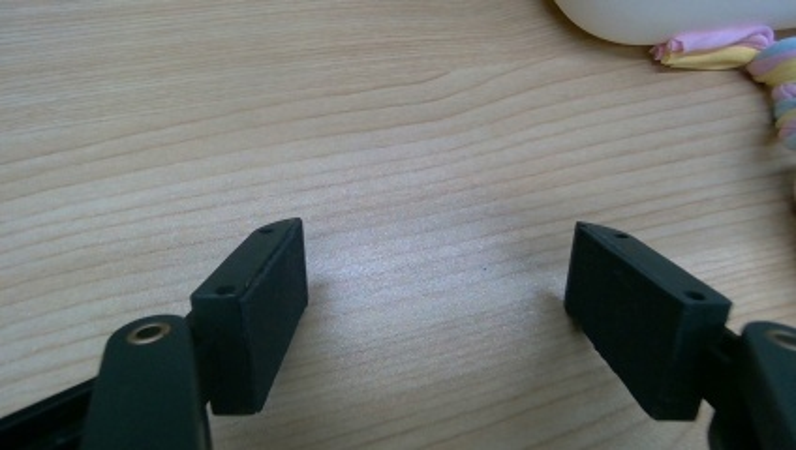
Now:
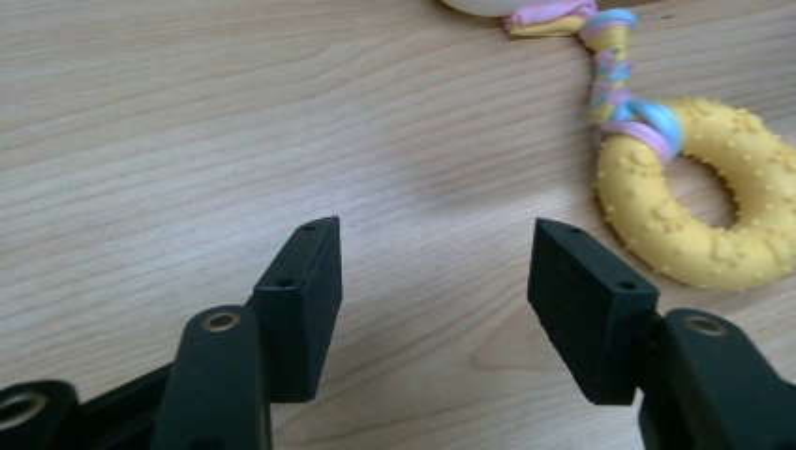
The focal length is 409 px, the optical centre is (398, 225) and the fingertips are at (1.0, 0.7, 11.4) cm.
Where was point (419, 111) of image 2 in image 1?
[559, 142]
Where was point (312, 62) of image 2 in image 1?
[435, 85]
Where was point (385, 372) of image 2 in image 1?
out of view
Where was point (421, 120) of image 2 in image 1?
[562, 152]
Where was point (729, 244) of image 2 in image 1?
out of view
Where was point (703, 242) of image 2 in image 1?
out of view
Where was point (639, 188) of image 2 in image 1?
out of view
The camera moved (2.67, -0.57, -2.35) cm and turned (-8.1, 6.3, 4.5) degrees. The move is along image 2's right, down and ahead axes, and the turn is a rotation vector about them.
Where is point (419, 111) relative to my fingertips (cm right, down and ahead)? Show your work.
Same point in image 1: (559, 142)
Lens distortion: small
Without the rotation = (559, 142) rotated by (8.1, -6.3, -4.5) degrees = (505, 73)
Disparity in x = 505 - 419 = 86 px
Pixels from centre = 505 - 398 = 107 px
Depth = (focal length × move right - pixels from centre × move ahead) / disparity = (409 × 2.67 - 107 × (-2.35)) / 86 = (1092.03 - (-251.45)) / 86 = 1343.48 / 86 = 15.6 cm
Right of the camera = (x - centre x) × depth / focal length = (419 - 398) × 15.6 / 409 = 0.8 cm
Down from the camera = (y - centre y) × depth / focal length = (111 - 225) × 15.6 / 409 = -4.3 cm
From the fingertips = (right, down, depth) - fingertips = (0.8, -4.3, 15.6) - (1.0, 0.7, 11.4) = (-0.2, -5.0, 4.2) cm
Between the fingers? no
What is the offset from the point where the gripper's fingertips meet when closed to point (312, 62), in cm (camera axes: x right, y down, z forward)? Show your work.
Same point in image 1: (435, 85)
Lens distortion: small
Without the rotation = (435, 85) rotated by (8.1, -6.3, -4.5) degrees = (377, 16)
Disparity in x = 377 - 312 = 65 px
Pixels from centre = 377 - 398 = -21 px
Depth = (focal length × move right - pixels from centre × move ahead) / disparity = (409 × 2.67 - (-21) × (-2.35)) / 65 = (1092.03 - 49.35) / 65 = 1042.68 / 65 = 16.0 cm
Right of the camera = (x - centre x) × depth / focal length = (312 - 398) × 16.0 / 409 = -3.4 cm
Down from the camera = (y - centre y) × depth / focal length = (62 - 225) × 16.0 / 409 = -6.4 cm
From the fingertips = (right, down, depth) - fingertips = (-3.4, -6.4, 16.0) - (1.0, 0.7, 11.4) = (-4.4, -7.1, 4.6) cm
Between the fingers? no
